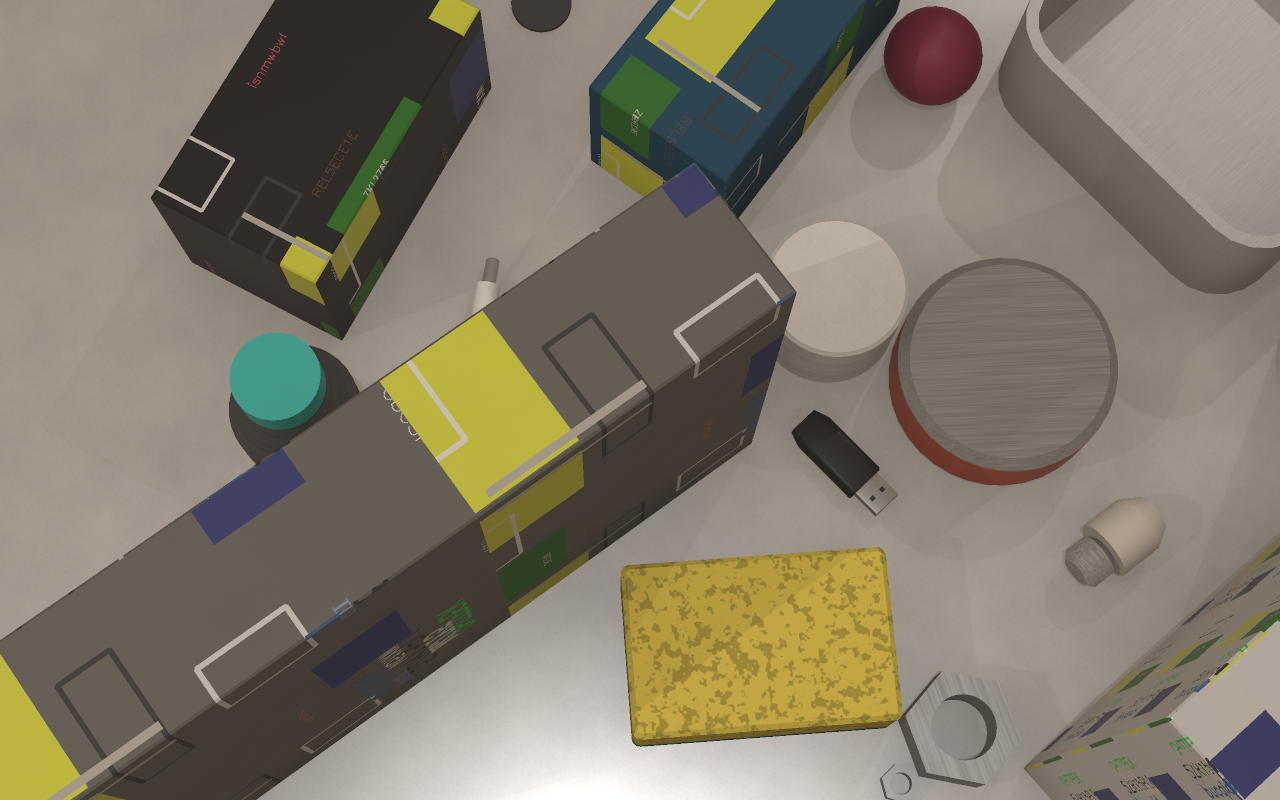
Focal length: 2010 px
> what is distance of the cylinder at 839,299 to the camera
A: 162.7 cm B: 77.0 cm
B: 77.0 cm
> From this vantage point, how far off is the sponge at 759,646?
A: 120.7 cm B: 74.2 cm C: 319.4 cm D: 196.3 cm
B: 74.2 cm
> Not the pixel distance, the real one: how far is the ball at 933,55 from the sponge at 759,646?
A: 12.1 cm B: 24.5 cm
B: 24.5 cm
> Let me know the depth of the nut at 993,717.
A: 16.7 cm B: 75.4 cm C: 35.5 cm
B: 75.4 cm
